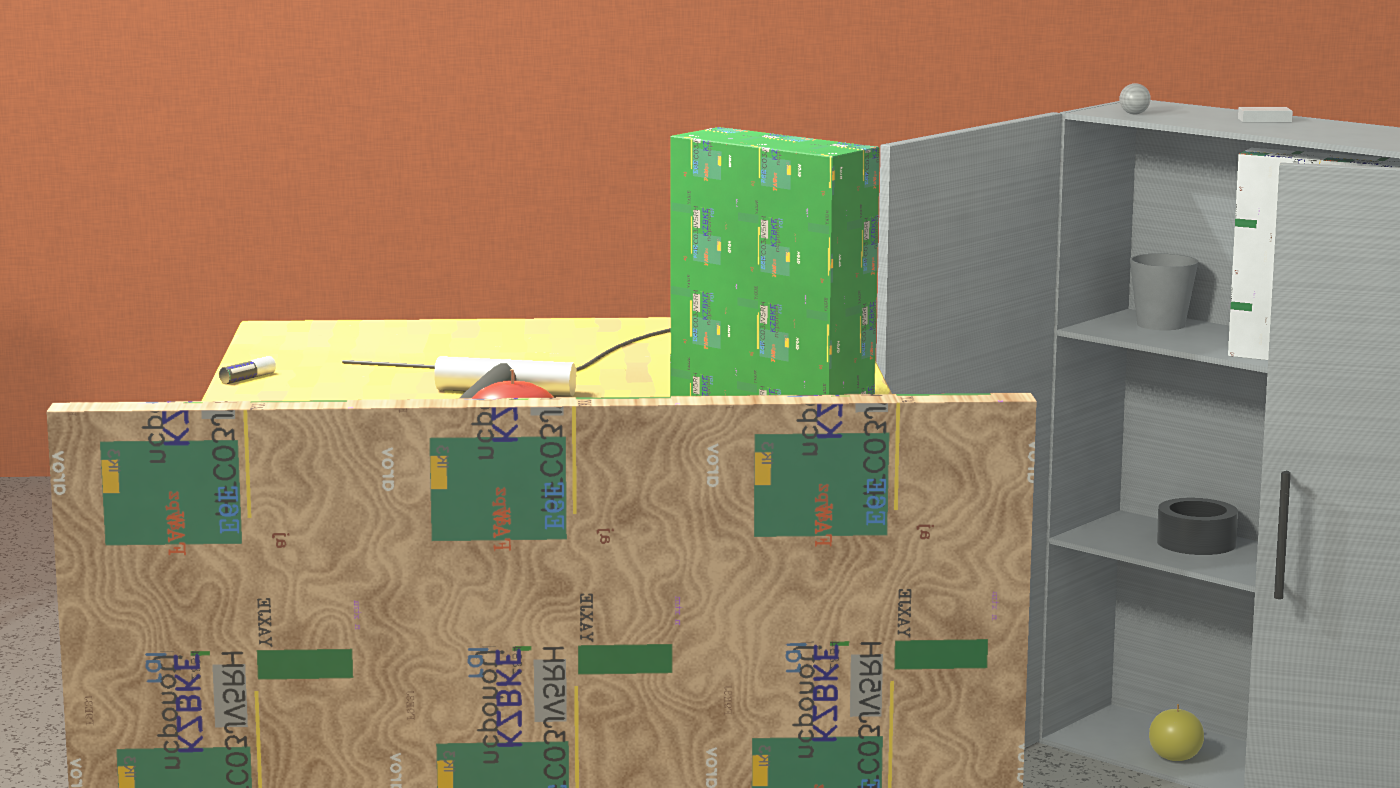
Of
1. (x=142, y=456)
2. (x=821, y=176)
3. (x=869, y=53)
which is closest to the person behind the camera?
(x=142, y=456)

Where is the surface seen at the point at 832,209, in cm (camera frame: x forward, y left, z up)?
(199.5, -9.8, 13.7)

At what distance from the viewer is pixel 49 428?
5.038 feet

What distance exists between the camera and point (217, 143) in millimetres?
4840

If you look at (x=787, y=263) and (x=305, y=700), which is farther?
(x=787, y=263)

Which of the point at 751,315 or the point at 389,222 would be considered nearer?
the point at 751,315

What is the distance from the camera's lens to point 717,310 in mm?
2082

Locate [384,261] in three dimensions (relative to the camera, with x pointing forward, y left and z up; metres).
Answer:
(4.914, 0.576, 0.242)

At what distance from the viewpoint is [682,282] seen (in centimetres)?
209.9

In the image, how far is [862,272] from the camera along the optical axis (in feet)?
6.686

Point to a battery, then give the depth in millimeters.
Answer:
(247,370), 2178 millimeters

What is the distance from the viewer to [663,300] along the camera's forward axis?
4969 millimetres

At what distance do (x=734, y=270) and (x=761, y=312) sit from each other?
3.9 centimetres

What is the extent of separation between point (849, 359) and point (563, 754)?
0.539m

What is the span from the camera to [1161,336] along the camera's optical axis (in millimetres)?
3520

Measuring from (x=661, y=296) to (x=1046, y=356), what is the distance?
1515 mm

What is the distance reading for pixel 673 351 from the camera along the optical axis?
2.119m

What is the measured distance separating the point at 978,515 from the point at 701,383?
1.832 ft
